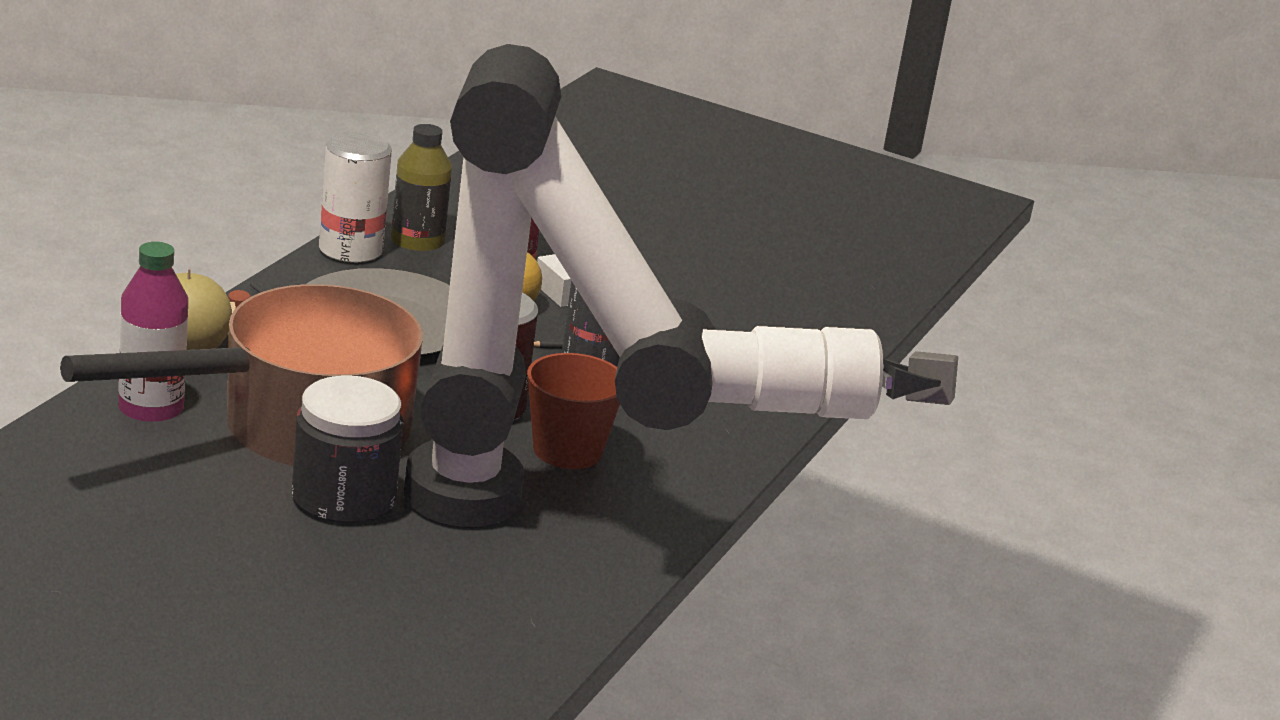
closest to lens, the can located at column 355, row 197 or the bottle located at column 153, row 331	The bottle.
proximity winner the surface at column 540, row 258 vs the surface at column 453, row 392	The surface at column 453, row 392.
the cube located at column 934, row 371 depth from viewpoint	1.9 m.
